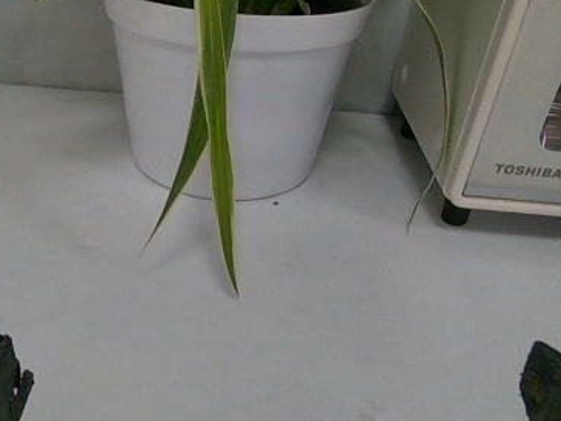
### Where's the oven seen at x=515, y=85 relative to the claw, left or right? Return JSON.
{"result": "right"}

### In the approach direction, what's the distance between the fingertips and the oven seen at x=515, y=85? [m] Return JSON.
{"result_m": 0.250}

